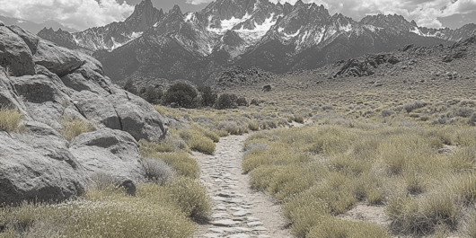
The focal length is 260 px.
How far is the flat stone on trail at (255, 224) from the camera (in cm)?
563.3
